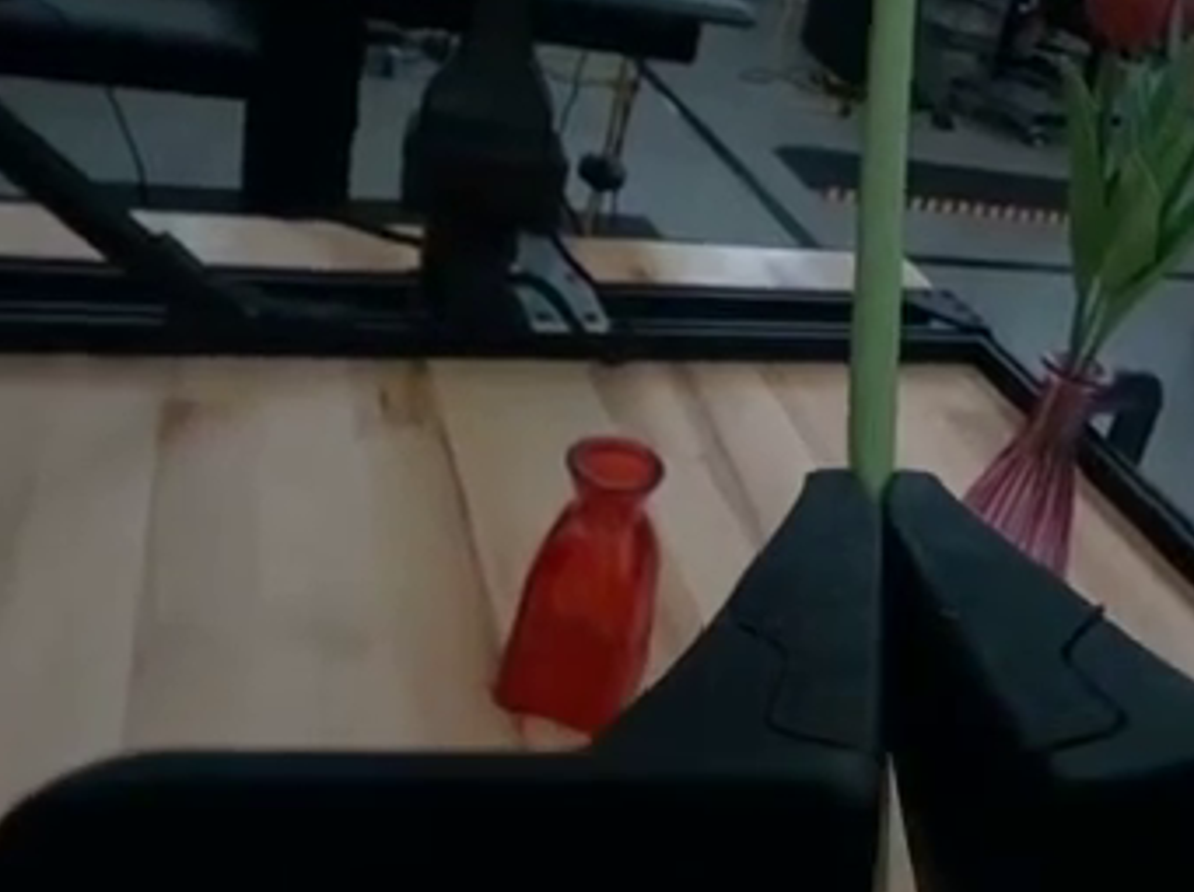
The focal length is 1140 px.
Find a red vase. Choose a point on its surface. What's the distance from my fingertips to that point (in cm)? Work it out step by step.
Where the fingertips would meet: pixel (881, 518), depth ≈ 10.9 cm
Red vase: pixel (575, 652), depth ≈ 43.2 cm
Ahead = object depth - fingertip depth = 43.2 - 10.9 = 32.3 cm
Right of the fingertips ≈ -8.5 cm
Down from the fingertips ≈ 10.6 cm
Distance = sqrt(ahead^2 + right^2 + down^2) = sqrt(32.3^2 + (-8.5)^2 + 10.6^2) = 35.0 cm
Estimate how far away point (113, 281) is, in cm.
61.3
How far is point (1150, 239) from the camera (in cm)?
44.7
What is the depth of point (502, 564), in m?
0.52
